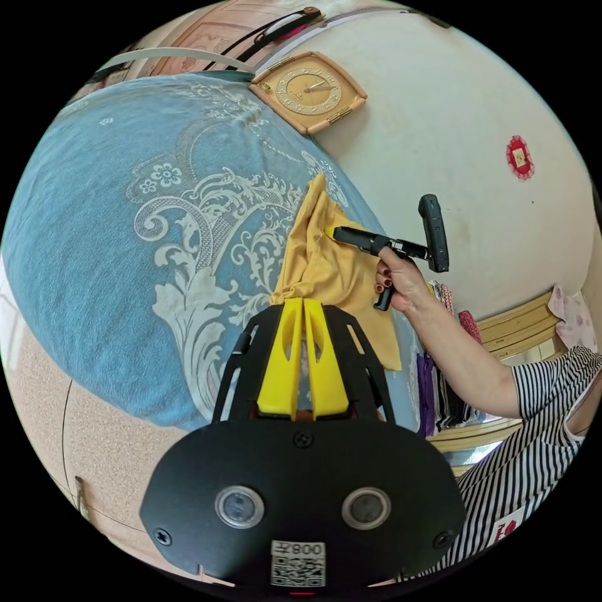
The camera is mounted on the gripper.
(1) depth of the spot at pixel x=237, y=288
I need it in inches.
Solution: It's roughly 10.4 inches from the lens.
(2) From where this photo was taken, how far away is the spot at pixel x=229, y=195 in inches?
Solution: 11.8 inches from the camera.
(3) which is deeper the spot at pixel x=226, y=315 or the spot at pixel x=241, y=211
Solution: The spot at pixel x=241, y=211 is the farther one.
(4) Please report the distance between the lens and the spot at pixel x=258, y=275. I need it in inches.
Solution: About 12.0 inches from the camera.
